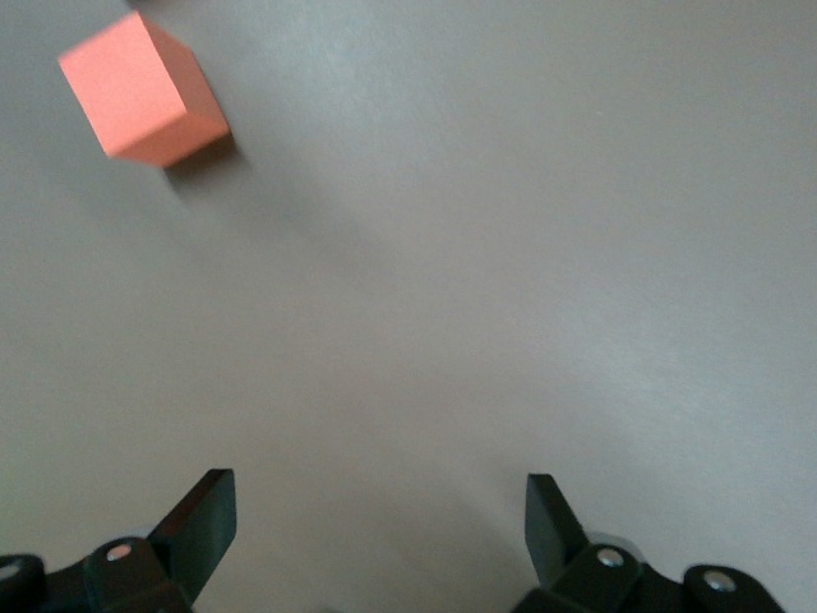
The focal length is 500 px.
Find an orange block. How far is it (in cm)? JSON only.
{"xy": [141, 88], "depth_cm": 29.3}
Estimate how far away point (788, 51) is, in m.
0.314
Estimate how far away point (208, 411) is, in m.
0.385
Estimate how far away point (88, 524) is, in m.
0.410
